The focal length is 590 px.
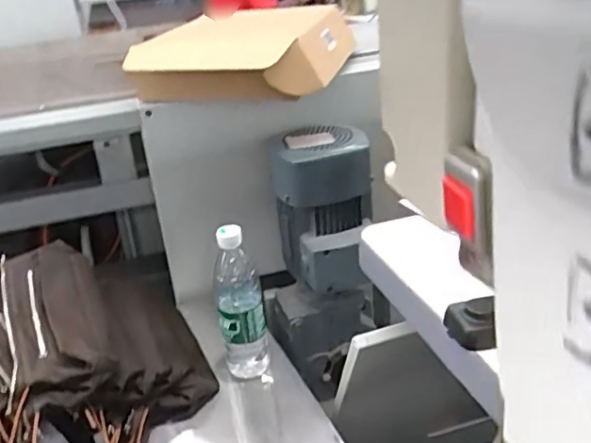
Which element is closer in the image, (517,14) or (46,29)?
(517,14)

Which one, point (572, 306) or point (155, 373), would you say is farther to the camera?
point (155, 373)

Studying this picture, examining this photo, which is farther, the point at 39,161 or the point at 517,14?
the point at 39,161

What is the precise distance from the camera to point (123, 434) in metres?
0.727

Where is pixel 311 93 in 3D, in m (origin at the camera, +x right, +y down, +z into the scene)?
(0.023, -0.185, 0.859)

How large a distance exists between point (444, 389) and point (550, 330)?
0.938m

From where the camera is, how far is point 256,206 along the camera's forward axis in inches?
38.60

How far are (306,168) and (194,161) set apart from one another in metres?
0.206

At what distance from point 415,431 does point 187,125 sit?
68.2 centimetres

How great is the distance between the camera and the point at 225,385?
87.7cm

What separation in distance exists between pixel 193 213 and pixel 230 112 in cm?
20.9

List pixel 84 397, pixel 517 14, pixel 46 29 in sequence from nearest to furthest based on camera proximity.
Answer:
pixel 517 14, pixel 84 397, pixel 46 29

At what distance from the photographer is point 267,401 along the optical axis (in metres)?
0.841

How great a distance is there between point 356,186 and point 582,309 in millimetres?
778

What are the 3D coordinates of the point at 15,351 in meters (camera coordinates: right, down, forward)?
(-0.334, 0.155, 0.693)

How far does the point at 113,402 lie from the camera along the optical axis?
0.736 meters

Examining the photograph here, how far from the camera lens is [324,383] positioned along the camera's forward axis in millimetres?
1041

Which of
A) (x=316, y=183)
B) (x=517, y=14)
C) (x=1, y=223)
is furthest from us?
(x=1, y=223)

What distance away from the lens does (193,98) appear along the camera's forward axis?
0.882 m

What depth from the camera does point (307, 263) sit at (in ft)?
2.970

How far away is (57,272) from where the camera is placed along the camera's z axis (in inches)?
32.08

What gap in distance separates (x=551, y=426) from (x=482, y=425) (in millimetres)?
1091

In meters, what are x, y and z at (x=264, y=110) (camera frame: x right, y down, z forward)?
(-0.045, -0.159, 0.849)
